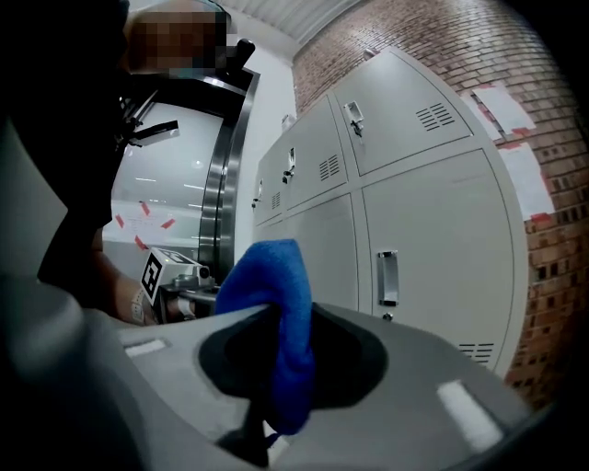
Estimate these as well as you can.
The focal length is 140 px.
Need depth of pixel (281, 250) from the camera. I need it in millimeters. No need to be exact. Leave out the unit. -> 98
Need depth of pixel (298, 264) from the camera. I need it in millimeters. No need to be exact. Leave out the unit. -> 97
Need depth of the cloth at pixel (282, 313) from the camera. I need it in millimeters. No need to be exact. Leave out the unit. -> 92
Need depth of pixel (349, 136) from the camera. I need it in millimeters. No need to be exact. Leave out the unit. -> 322
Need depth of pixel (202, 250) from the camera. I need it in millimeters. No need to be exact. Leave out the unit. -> 743
